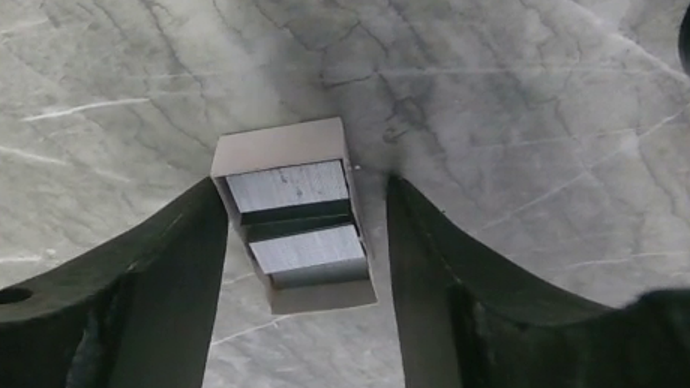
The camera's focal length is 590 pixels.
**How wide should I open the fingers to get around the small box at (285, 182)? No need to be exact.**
Approximately 3 cm.

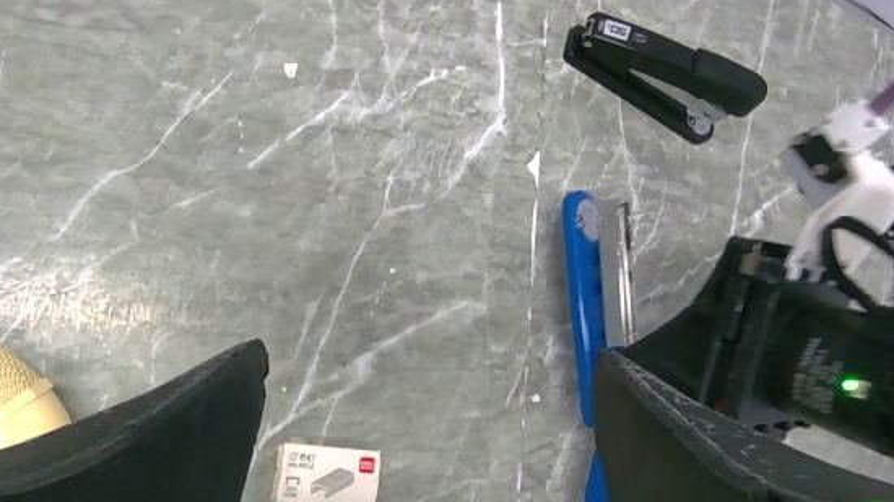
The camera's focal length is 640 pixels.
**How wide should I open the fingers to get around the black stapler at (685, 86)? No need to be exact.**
Approximately 6 cm.

